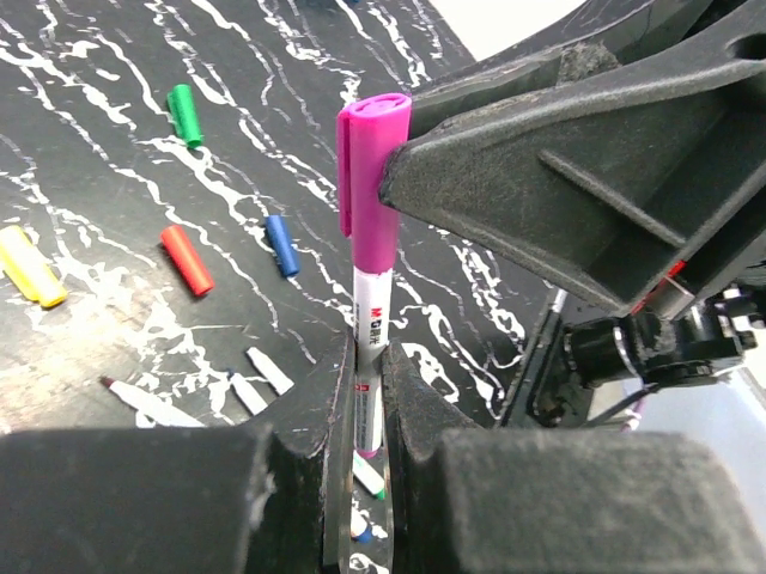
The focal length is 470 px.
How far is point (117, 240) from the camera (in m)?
0.26
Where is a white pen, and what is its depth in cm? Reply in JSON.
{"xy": [165, 415], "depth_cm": 24.5}
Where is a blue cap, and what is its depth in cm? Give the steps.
Location: (278, 232)
Endpoints: (272, 216), (293, 275)
Size in the image = √((293 − 272)² + (275 − 216)²) = 63 px
Physical size ≈ 4.3 cm
Distance from the camera = focal length × physical size / size in the image = 470 × 4.3 / 63 = 32.1 cm
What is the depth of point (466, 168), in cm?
9.6
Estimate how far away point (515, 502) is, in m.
0.03
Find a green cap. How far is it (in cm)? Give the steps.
Location: (180, 98)
Endpoints: (177, 86), (192, 147)
Size in the image = √((192 − 177)² + (147 − 86)²) = 63 px
Physical size ≈ 4.3 cm
Distance from the camera = focal length × physical size / size in the image = 470 × 4.3 / 63 = 32.1 cm
